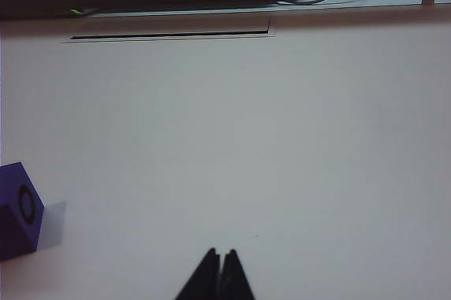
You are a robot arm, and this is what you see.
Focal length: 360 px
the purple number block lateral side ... Left.
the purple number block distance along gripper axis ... 4.7 inches.
